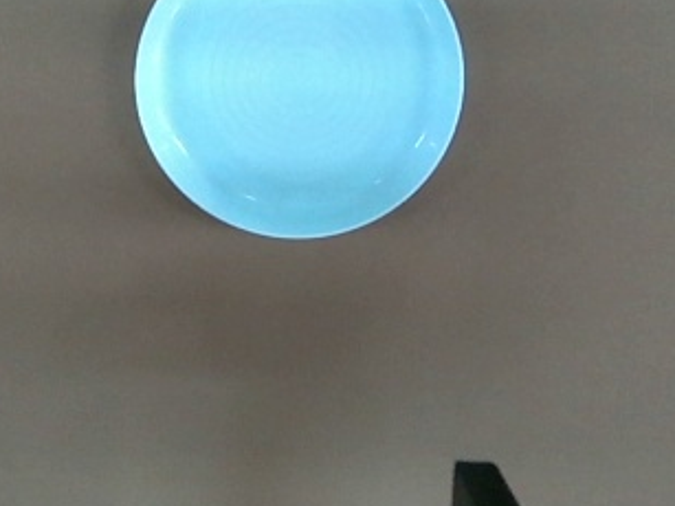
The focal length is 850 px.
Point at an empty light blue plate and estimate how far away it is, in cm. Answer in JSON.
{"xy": [300, 75], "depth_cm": 49.1}
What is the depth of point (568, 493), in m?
0.599
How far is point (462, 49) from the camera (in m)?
0.488
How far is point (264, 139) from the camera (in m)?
0.504
